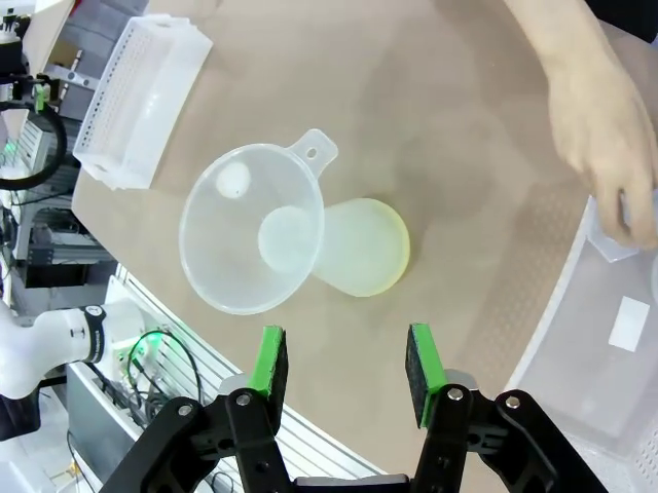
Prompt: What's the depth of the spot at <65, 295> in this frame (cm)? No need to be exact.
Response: 242 centimetres.

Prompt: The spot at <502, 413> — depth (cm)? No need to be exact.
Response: 9 centimetres.

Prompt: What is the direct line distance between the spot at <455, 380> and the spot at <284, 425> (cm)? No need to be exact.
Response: 58 centimetres.

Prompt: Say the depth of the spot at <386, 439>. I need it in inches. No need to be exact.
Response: 15 inches.

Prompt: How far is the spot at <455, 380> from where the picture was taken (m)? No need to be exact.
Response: 0.11 metres.

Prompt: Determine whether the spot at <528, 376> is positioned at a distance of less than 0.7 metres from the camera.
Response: Yes.

